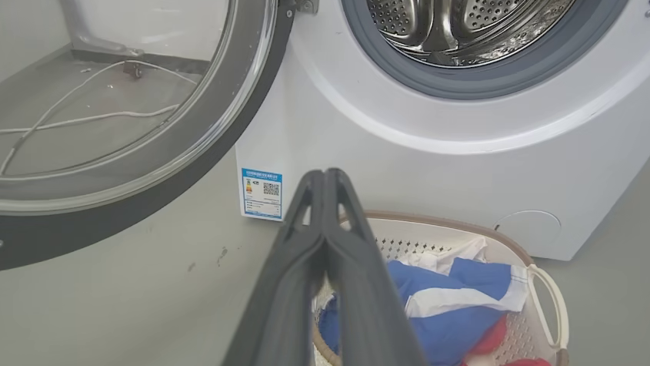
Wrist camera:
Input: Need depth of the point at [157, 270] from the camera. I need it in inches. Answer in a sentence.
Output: I'd say 25.4 inches.
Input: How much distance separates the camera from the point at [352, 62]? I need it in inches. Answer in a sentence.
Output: I'd estimate 19.5 inches.
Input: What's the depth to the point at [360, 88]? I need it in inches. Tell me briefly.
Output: Somewhere near 20.3 inches.
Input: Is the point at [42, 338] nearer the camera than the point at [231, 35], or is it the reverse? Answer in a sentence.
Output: The point at [231, 35] is the nearer one.
